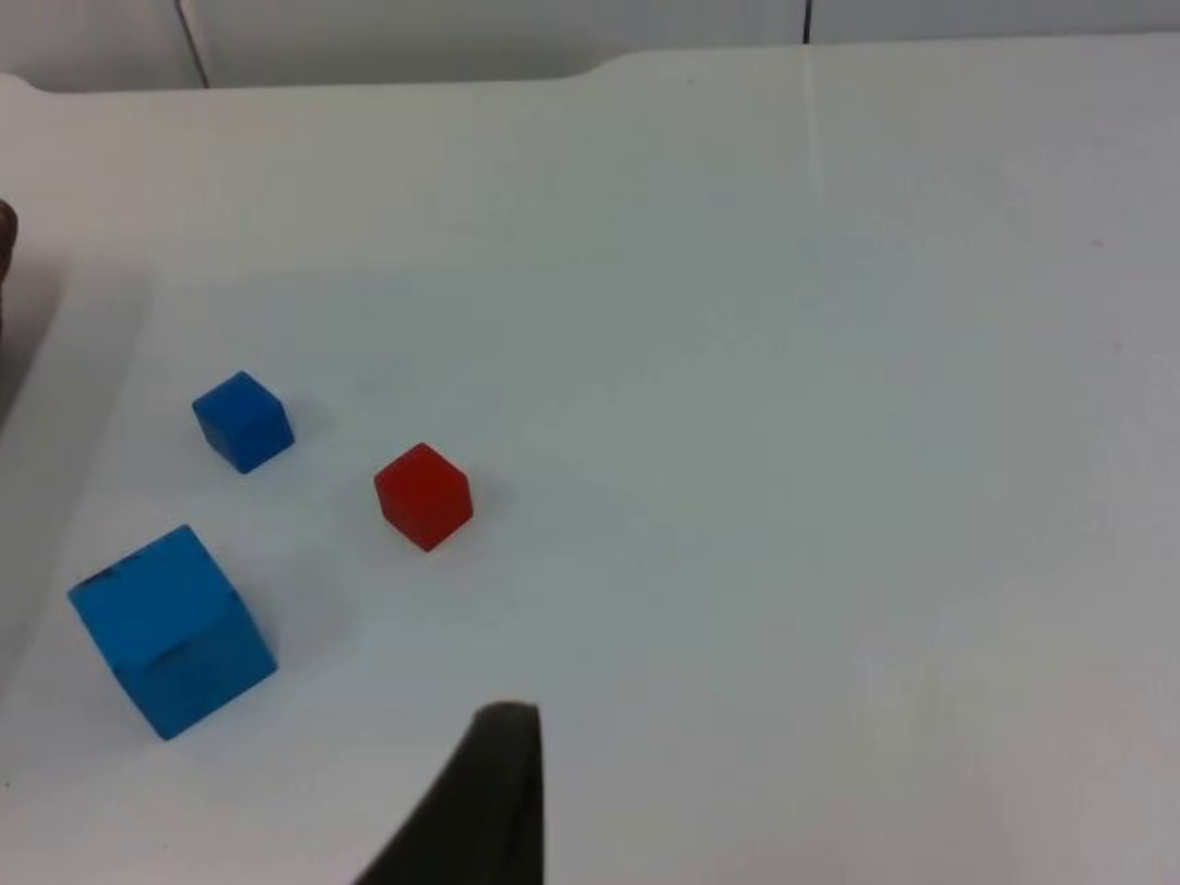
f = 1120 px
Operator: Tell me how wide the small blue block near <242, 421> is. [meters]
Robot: Best guess: 0.039 meters.
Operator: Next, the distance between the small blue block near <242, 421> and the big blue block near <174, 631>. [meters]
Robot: Somewhere around 0.123 meters.
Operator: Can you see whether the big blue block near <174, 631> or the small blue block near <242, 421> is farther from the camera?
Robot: The small blue block is farther.
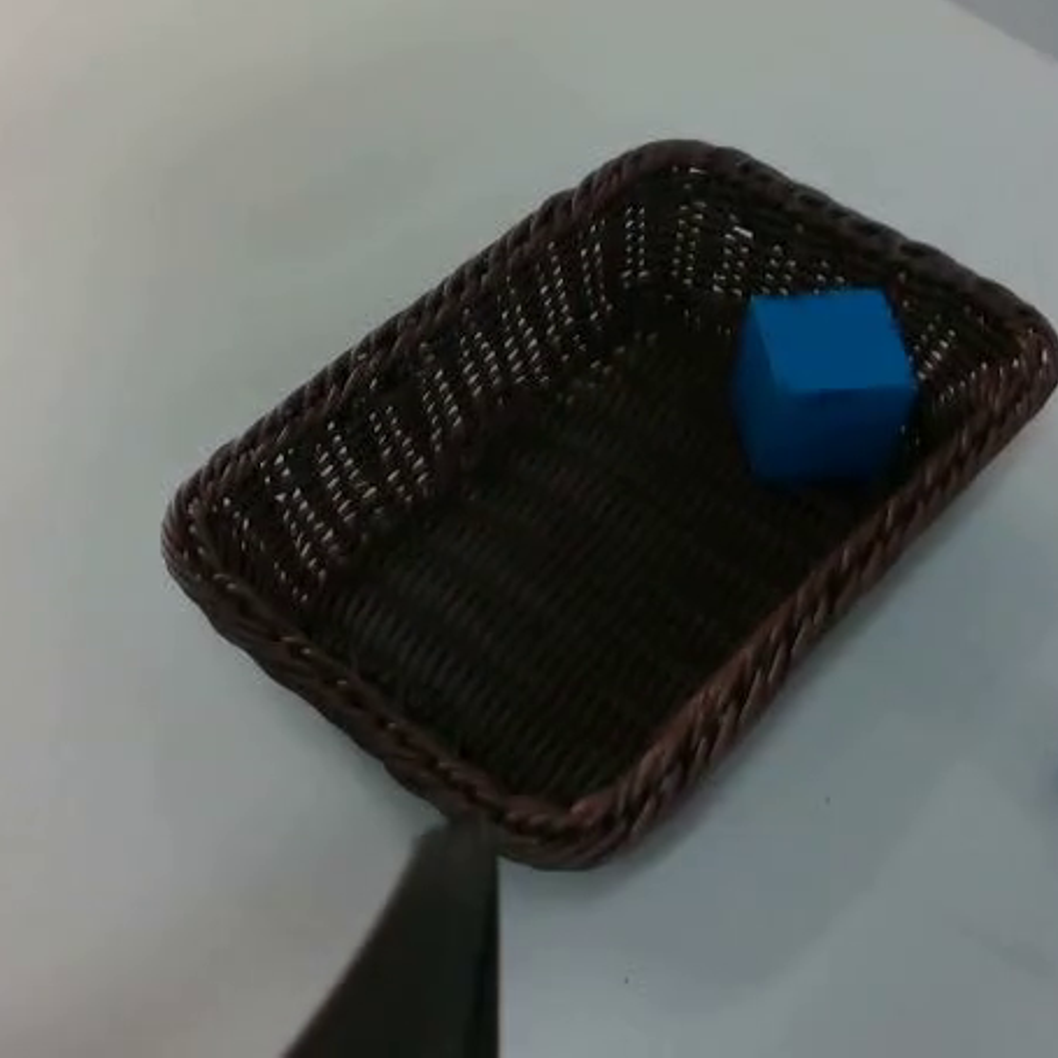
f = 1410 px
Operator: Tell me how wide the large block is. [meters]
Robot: Best guess: 0.070 meters.
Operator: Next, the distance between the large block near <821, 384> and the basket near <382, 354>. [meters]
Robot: Somewhere around 0.155 meters.
